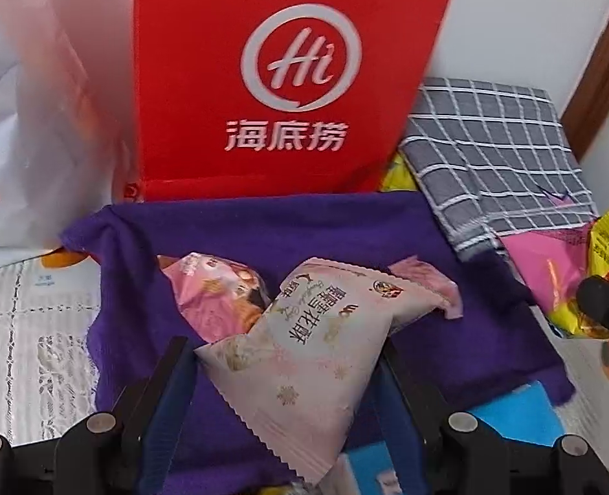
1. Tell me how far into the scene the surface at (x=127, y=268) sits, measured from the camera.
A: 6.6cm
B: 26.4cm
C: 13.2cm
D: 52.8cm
B
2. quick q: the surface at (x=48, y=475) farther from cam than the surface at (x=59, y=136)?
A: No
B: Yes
A
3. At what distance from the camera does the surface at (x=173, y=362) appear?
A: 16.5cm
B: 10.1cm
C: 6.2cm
B
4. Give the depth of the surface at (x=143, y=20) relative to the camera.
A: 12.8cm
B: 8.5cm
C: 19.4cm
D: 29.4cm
C
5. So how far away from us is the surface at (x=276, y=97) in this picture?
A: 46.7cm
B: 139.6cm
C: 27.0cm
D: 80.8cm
C
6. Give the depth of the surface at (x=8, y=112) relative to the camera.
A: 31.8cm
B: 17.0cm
B
